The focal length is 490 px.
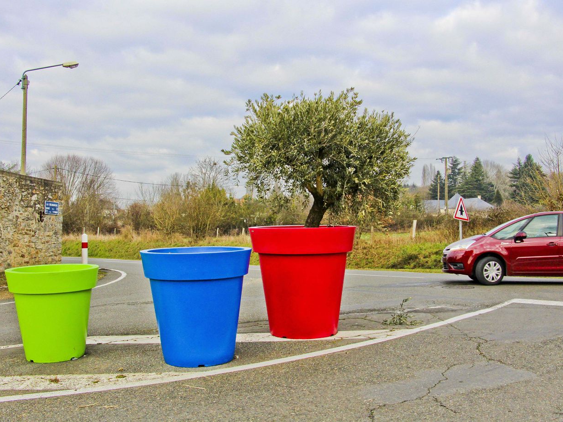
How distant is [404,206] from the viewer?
6365 millimetres

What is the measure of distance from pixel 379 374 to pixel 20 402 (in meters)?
2.54

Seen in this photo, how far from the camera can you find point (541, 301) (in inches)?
283

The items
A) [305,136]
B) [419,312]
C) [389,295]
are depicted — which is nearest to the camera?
[305,136]

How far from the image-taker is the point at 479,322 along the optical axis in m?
5.78

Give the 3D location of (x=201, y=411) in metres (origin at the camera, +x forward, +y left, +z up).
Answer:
(3.10, 0.50, -1.26)

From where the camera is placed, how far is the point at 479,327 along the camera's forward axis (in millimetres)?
5480

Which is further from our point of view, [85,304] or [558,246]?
[558,246]

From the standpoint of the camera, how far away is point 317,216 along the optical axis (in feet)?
20.4

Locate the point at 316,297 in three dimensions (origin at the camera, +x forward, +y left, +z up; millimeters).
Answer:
(4857, -353, -856)

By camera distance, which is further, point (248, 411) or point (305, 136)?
point (305, 136)

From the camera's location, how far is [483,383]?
354cm

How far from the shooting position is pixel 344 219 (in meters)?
6.96

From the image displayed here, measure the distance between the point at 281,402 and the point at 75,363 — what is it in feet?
6.80

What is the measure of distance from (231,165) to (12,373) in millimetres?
3367

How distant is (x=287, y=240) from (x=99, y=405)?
7.23 feet

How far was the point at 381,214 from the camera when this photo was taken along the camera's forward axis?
244 inches

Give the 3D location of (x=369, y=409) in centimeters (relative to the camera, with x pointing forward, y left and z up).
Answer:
(308, -56, -126)

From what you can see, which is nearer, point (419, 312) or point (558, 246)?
point (419, 312)

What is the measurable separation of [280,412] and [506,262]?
830 centimetres

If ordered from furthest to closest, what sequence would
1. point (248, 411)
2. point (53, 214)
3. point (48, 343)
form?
point (53, 214) → point (48, 343) → point (248, 411)

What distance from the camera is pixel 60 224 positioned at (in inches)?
656

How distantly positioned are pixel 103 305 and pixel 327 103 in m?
5.54
